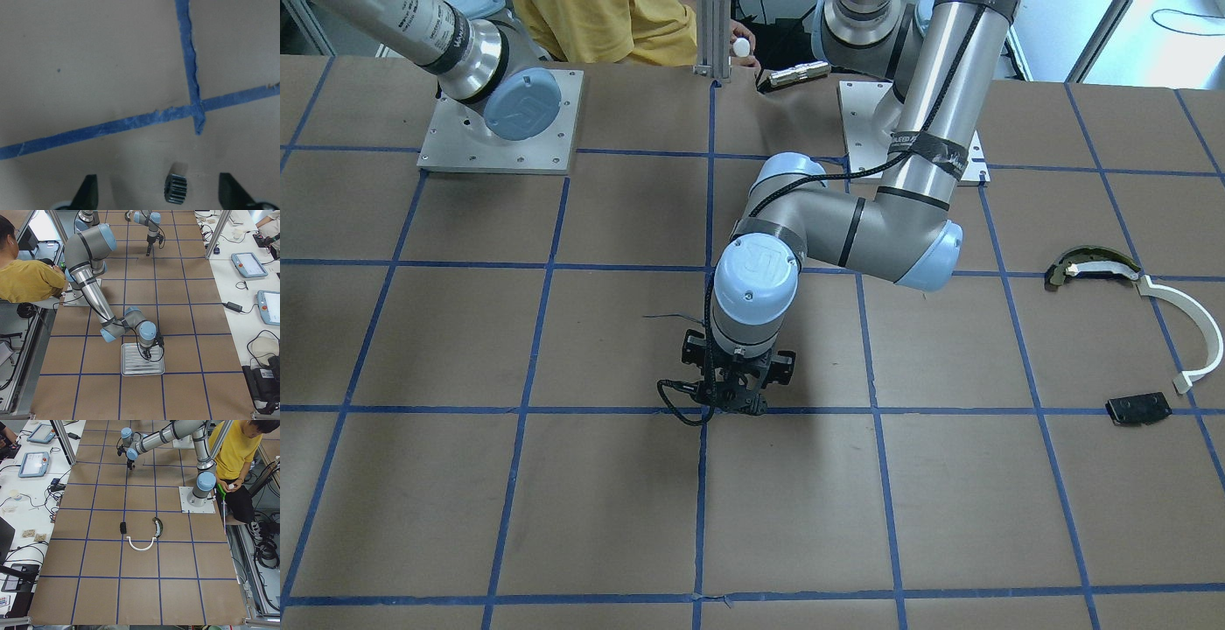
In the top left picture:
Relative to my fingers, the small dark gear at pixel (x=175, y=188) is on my right.
